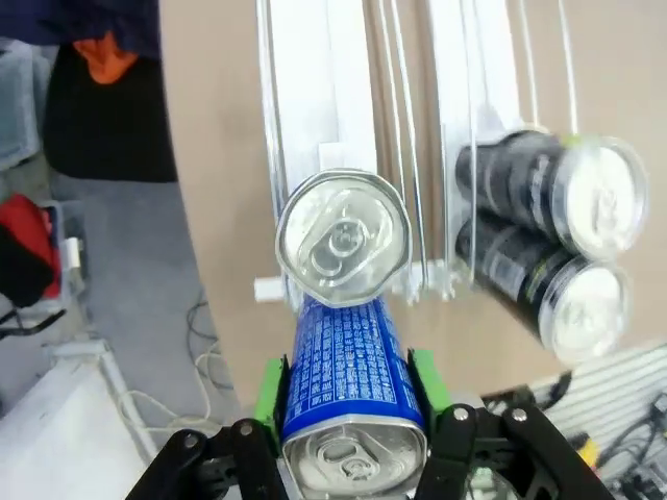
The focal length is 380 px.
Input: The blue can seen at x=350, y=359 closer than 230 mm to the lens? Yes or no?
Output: yes
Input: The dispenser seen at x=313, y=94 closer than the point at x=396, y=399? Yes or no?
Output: no
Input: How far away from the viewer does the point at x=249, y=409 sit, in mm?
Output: Roughly 331 mm from the viewpoint.
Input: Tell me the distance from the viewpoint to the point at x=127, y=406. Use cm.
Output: I'd say 135.7 cm.
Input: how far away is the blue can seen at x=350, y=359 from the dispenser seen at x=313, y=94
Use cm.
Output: That's roughly 19.4 cm.
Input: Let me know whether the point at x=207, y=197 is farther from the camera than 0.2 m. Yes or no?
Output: yes
